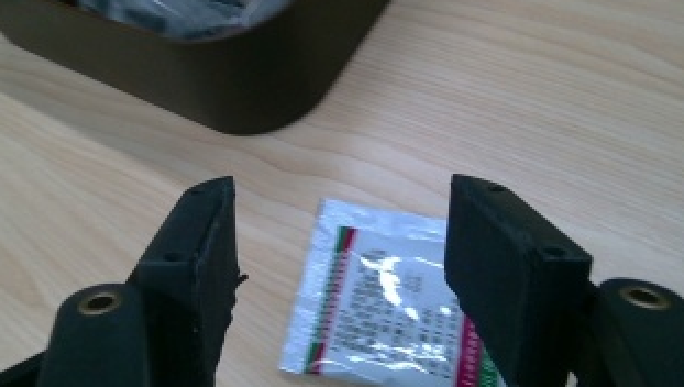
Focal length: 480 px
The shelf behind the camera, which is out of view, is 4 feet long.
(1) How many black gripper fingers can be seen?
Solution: There are two black gripper fingers.
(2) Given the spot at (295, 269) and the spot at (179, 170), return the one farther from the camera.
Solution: spot at (179, 170)
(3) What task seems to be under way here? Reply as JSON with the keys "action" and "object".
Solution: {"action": "picking up", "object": "printed sachet"}
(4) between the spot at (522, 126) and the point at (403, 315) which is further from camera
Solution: spot at (522, 126)
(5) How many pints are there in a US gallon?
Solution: 8 pints
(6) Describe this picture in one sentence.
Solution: Two black gripper fingers are poised around a shiny, printed sachet on a pale wood-grain surface, with part of a dark container at the top left.
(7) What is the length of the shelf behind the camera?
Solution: 4 feet
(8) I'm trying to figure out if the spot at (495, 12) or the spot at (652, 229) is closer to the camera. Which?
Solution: spot at (652, 229)
